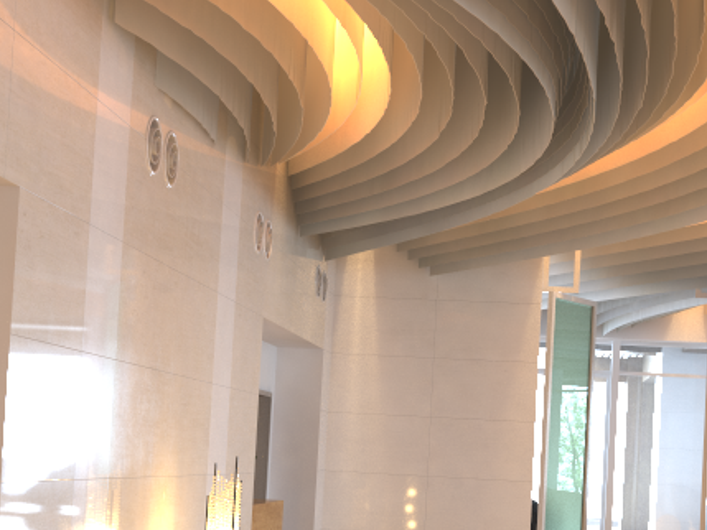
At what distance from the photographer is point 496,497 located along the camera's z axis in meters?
15.7

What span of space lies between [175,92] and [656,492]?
15616 millimetres

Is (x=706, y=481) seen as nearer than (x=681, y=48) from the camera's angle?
No

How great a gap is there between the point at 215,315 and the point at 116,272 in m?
2.46

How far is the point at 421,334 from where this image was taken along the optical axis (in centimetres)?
1607

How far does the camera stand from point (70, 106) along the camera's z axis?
23.4ft

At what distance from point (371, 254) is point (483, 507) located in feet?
10.0

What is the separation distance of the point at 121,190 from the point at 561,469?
9204 mm

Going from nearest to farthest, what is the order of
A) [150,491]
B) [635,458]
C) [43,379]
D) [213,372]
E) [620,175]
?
[43,379]
[150,491]
[213,372]
[620,175]
[635,458]

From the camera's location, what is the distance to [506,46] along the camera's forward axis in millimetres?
7913

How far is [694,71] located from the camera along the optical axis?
9.49 meters

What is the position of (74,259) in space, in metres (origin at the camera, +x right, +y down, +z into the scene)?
(-1.38, -0.03, 7.26)

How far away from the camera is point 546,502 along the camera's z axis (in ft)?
51.8

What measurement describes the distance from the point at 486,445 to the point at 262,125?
5.44 m

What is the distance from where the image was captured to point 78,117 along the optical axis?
726 cm

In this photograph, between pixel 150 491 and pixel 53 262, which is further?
pixel 150 491

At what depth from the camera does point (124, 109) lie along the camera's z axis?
8042 millimetres

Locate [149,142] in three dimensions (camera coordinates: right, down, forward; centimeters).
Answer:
(-118, -70, 855)

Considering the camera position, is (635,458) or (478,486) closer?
(478,486)

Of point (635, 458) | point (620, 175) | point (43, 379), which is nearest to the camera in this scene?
point (43, 379)

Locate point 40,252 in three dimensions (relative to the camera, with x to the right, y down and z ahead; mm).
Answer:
(-1440, -53, 6762)

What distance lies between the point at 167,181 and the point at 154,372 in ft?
3.82

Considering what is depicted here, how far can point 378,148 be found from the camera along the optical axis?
37.5 ft
